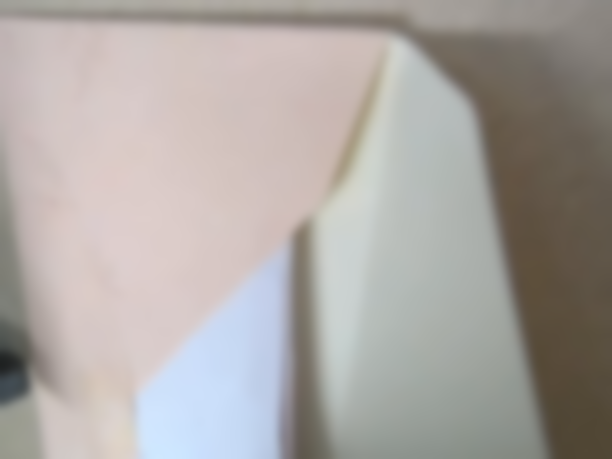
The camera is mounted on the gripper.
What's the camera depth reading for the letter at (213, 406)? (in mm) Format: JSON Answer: {"result_mm": 92}
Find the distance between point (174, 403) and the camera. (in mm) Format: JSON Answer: {"result_mm": 100}
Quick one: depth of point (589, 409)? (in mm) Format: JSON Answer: {"result_mm": 58}
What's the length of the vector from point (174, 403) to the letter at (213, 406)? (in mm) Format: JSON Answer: {"result_mm": 14}
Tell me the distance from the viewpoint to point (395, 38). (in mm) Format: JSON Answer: {"result_mm": 62}
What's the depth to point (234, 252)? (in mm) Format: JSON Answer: {"result_mm": 81}
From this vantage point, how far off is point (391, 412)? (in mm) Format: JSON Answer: {"result_mm": 70}
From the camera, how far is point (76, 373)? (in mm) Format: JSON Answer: {"result_mm": 129}
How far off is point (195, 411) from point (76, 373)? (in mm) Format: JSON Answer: {"result_mm": 54}
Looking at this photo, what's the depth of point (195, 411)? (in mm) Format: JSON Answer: {"result_mm": 96}
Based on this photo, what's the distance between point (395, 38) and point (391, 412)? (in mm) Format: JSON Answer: {"result_mm": 47}
